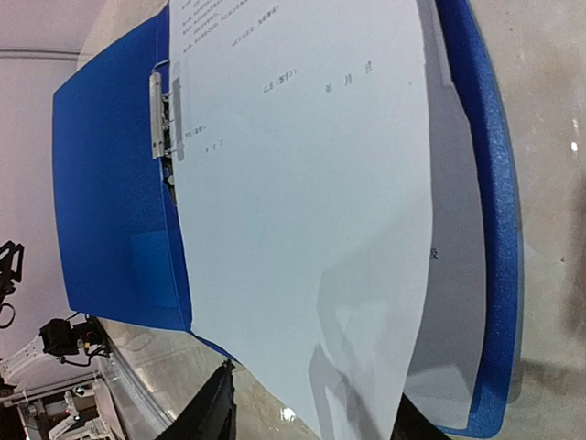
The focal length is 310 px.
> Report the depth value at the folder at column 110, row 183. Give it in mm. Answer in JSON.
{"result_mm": 286}
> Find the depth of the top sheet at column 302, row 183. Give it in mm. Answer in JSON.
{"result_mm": 146}
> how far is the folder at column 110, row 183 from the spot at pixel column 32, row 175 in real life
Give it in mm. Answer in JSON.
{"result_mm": 673}
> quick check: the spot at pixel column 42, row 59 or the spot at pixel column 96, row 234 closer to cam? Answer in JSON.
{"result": "spot at pixel column 96, row 234"}
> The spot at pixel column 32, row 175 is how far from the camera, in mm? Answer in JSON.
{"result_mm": 663}
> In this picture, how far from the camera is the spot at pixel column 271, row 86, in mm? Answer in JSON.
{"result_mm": 155}
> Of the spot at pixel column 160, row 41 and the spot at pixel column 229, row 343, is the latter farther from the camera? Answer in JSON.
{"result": false}
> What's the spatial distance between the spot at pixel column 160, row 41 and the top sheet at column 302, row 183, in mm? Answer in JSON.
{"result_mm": 226}
